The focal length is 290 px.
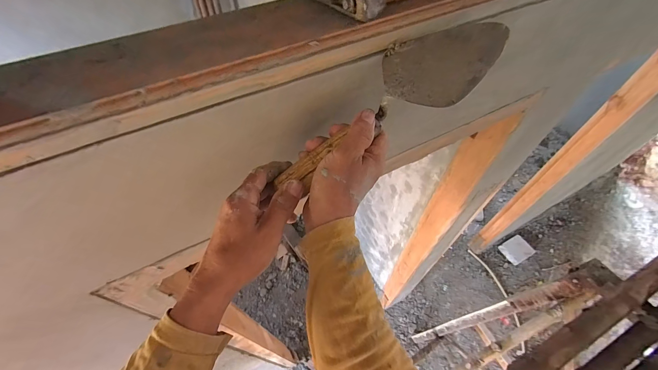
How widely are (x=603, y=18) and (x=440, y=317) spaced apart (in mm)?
2310

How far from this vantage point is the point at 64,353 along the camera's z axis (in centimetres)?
42.2

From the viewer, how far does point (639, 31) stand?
0.562m

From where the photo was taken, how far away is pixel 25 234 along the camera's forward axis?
0.246 metres

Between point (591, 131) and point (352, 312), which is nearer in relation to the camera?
point (352, 312)

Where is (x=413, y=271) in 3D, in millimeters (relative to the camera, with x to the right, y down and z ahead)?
(441, 452, 1494)

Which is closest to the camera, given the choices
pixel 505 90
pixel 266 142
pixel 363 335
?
pixel 363 335

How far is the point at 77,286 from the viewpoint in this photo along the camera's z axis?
0.325 meters

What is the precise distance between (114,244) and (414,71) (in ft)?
1.230

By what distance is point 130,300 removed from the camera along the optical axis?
0.401 metres

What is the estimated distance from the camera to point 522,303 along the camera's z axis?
1.026m

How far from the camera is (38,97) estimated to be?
0.210 meters

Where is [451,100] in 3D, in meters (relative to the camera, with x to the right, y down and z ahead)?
(0.115, -0.079, 0.268)

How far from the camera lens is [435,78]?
28.4cm

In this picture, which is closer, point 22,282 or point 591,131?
point 22,282

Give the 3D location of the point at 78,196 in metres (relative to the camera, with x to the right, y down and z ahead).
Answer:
(-0.225, 0.010, 0.256)

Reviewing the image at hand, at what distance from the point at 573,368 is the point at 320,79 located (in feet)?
2.740

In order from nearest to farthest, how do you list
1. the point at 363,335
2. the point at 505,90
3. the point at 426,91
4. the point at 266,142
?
the point at 363,335 → the point at 426,91 → the point at 266,142 → the point at 505,90

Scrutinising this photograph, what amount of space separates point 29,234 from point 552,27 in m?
0.666

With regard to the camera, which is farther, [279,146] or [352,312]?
[279,146]

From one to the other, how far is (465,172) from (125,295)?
2.811ft

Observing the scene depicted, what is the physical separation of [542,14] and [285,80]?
36.6 centimetres

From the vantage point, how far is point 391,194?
1.461 m
